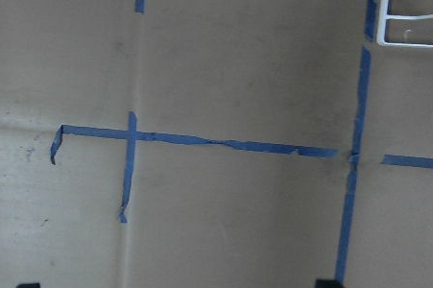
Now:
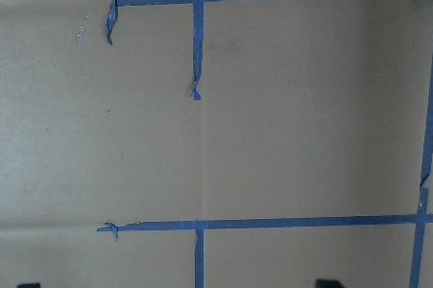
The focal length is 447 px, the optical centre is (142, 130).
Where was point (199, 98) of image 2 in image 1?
[125, 221]
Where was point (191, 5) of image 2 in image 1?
[125, 141]
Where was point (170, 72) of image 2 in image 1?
[102, 195]
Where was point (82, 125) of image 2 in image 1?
[22, 229]
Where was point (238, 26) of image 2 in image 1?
[164, 164]
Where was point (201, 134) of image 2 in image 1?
[124, 254]
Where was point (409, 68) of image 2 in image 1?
[319, 224]
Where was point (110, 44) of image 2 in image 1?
[53, 164]
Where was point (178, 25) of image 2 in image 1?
[112, 156]
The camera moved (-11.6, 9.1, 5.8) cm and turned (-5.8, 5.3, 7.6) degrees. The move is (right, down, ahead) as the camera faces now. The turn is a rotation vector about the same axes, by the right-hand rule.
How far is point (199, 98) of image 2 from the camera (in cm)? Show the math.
Match in image 1: (125, 221)
Lens distortion: small
Corrected for the turn = (125, 221) rotated by (5.8, -5.3, -7.6) degrees = (93, 179)
Parallax in x = 93 - 199 = -106 px
Pixels from centre = 93 - 142 = -49 px
Depth = (focal length * move right - pixels from centre * move ahead) / parallax = (447 * (-11.6) - (-49) * 5.8) / (-106) = (-5185.2 - (-284.2)) / (-106) = -4901 / (-106) = 46.2 cm
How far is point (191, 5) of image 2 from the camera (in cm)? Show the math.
Match in image 1: (125, 141)
Lens distortion: small
Corrected for the turn = (125, 141) rotated by (5.8, -5.3, -7.6) degrees = (82, 101)
Parallax in x = 82 - 191 = -109 px
Pixels from centre = 82 - 142 = -60 px
Depth = (focal length * move right - pixels from centre * move ahead) / parallax = (447 * (-11.6) - (-60) * 5.8) / (-109) = (-5185.2 - (-348)) / (-109) = -4837.2 / (-109) = 44.4 cm
